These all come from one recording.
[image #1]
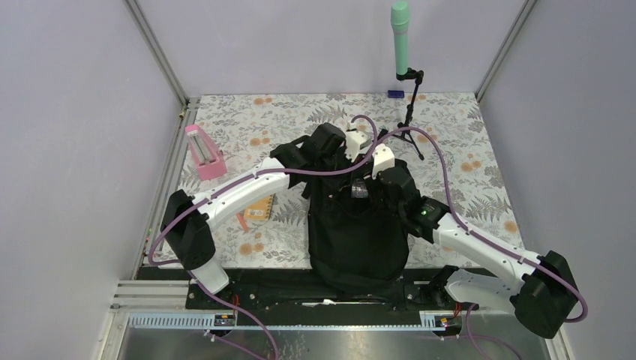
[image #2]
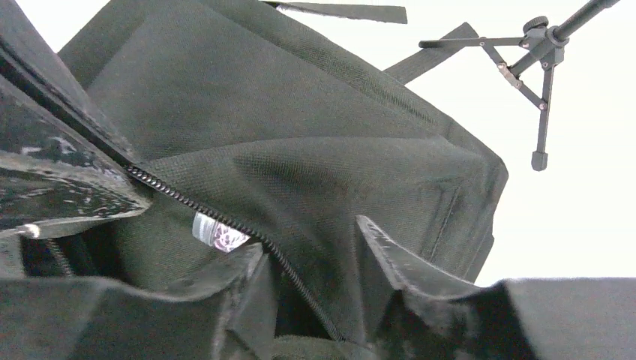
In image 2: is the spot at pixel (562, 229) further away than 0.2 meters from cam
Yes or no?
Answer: yes
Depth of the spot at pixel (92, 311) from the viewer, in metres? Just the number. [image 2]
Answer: 0.032
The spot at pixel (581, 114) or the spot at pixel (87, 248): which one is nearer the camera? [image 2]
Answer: spot at pixel (87, 248)
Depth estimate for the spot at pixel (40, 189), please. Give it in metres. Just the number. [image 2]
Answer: 0.076
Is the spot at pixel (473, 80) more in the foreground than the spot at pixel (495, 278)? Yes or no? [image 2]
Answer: no
